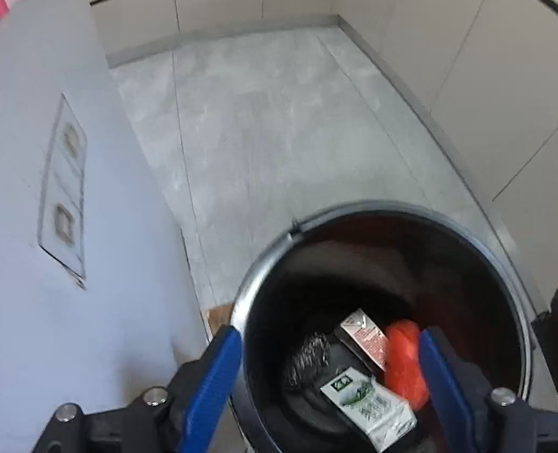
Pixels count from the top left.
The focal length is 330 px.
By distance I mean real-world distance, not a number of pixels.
d(the point at x=326, y=249, the point at x=381, y=283) = 4 inches
the point at x=85, y=205 distance from lens = 12 inches
closer to camera (the point at x=150, y=317 vs the point at x=451, y=189) = the point at x=150, y=317
nearest pick (the point at x=326, y=249, the point at x=300, y=95) = the point at x=326, y=249
sensor-to-point at x=381, y=283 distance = 13 inches
estimated depth of the point at x=434, y=276 = 11 inches
spatial distance the point at x=150, y=317 to the point at x=451, y=189 = 43 inches
